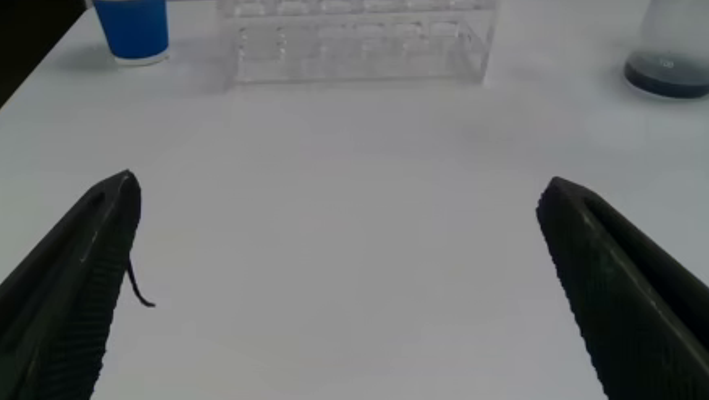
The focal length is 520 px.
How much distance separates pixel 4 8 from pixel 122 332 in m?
3.106

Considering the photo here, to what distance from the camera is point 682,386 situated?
7.8cm

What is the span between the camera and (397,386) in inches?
9.91

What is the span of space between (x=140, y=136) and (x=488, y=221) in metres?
0.271

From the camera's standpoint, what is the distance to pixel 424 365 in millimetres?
262

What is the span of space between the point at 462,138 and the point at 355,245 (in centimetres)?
14.9

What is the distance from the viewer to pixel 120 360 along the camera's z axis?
249 mm

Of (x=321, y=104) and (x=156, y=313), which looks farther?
(x=321, y=104)

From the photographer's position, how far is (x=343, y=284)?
0.981 feet

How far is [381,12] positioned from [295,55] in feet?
0.271

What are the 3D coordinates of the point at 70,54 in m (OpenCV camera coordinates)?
(-0.296, -0.153, 0.516)

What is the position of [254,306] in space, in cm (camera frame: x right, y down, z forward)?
(-5.5, 5.9, 28.2)

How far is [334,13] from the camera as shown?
45.3 cm

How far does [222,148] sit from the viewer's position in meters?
0.397

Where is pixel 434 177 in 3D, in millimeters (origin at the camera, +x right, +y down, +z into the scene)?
(55, -16, 382)

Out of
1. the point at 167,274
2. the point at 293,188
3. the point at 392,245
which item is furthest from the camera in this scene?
the point at 293,188

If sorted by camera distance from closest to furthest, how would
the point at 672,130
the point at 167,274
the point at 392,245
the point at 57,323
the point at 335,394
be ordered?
the point at 57,323, the point at 335,394, the point at 167,274, the point at 392,245, the point at 672,130

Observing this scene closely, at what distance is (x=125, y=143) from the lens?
397 mm

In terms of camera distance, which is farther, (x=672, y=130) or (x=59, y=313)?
(x=672, y=130)

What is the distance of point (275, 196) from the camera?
1.169 feet

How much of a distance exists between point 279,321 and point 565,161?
0.818 ft

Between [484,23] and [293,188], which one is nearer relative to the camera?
[293,188]

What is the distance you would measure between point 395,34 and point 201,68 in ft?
0.617
